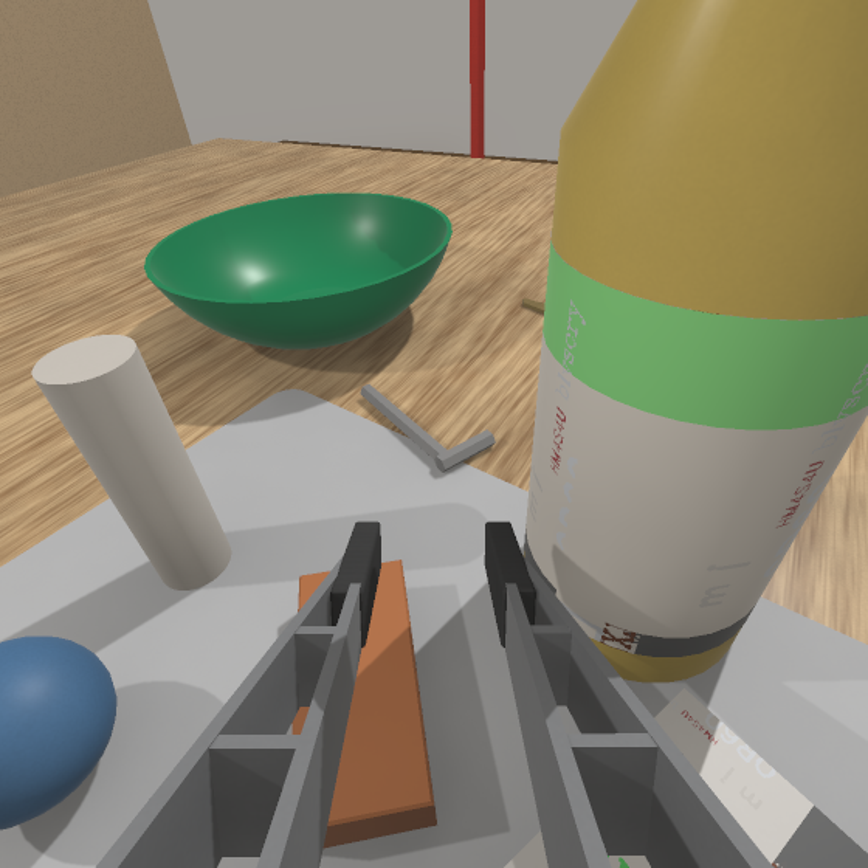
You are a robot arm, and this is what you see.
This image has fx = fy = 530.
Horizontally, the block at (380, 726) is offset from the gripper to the left.
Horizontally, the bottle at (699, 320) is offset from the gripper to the right.
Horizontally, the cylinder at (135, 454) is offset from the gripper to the left.
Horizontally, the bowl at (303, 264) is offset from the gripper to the left.
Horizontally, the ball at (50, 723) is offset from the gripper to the left.
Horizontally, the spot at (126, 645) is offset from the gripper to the left.
